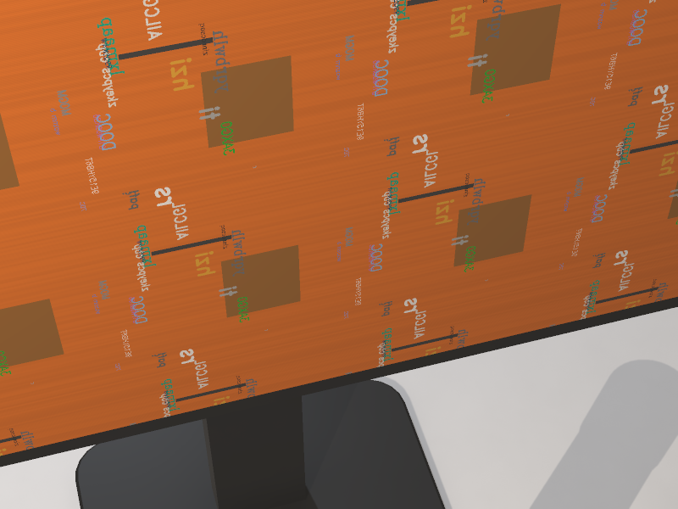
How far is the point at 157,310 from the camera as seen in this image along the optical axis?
2.163 ft

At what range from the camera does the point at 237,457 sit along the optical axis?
795mm

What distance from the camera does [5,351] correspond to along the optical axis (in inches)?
25.61

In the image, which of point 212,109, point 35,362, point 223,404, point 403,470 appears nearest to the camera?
point 212,109

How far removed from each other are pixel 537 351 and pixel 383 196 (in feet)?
1.09

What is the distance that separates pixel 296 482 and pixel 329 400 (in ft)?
0.27

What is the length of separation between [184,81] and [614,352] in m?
0.48

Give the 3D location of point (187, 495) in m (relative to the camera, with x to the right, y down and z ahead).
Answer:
(-0.095, 0.151, 0.856)

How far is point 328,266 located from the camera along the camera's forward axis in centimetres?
67.1

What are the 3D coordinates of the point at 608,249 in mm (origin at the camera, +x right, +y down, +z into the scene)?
(144, -2, 726)

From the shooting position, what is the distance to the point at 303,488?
842mm

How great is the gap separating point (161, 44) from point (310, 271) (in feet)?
0.56

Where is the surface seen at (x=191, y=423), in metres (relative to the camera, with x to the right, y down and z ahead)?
(-0.096, 0.111, 0.890)

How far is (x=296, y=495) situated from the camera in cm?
84.6

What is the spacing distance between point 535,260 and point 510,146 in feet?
0.31

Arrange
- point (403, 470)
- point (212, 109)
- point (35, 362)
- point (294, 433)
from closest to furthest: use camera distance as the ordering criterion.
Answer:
point (212, 109)
point (35, 362)
point (294, 433)
point (403, 470)

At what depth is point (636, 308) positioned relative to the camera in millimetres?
778

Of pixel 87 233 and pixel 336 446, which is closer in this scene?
pixel 87 233

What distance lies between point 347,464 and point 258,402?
0.15 meters

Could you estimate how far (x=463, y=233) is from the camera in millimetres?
681

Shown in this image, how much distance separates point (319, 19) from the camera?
21.68 inches

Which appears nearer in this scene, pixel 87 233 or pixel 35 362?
pixel 87 233

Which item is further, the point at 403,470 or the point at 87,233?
the point at 403,470
